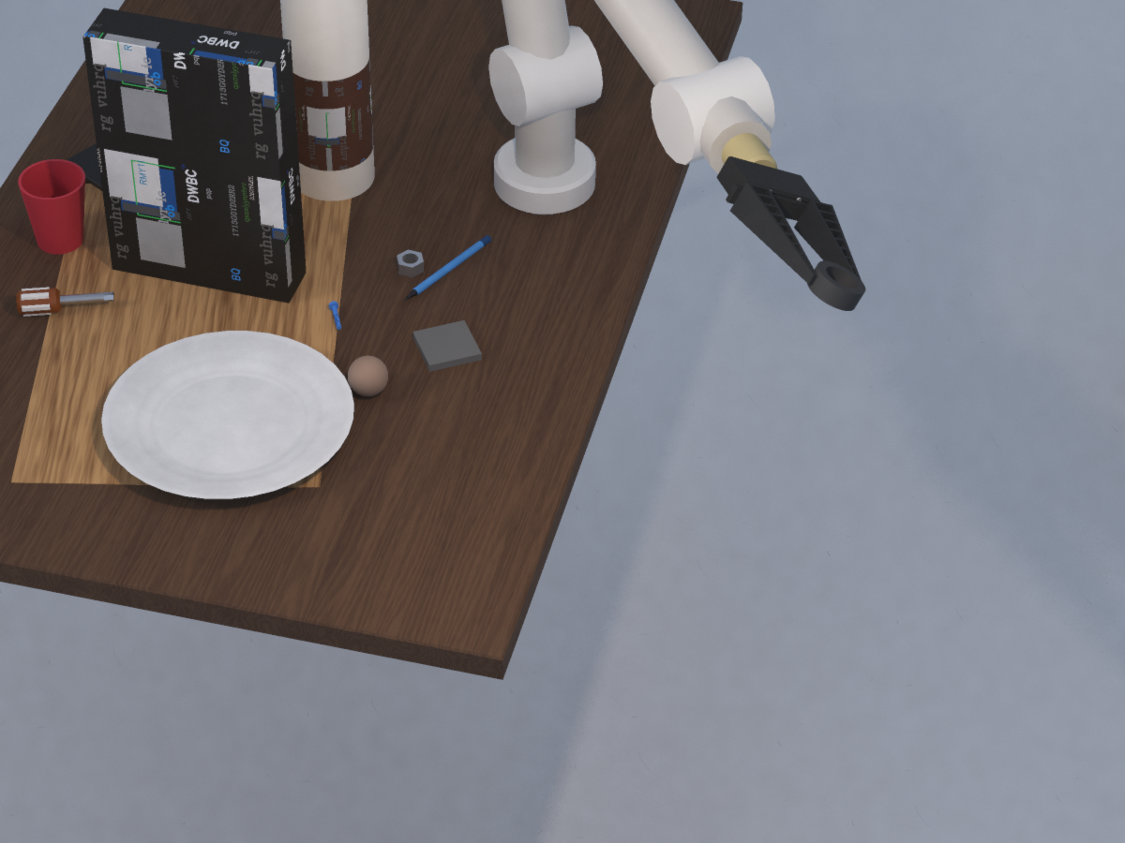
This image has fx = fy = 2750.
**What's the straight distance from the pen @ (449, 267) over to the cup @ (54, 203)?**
0.41 m

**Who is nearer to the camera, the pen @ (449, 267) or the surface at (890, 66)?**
the pen @ (449, 267)

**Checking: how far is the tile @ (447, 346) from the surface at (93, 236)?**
0.42 m

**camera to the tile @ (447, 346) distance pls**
2.74 m

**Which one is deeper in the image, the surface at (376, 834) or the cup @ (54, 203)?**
the surface at (376, 834)

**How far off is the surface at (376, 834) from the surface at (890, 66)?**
1.76 m

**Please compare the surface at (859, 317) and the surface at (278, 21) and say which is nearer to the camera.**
the surface at (278, 21)

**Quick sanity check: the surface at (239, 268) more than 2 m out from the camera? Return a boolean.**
true

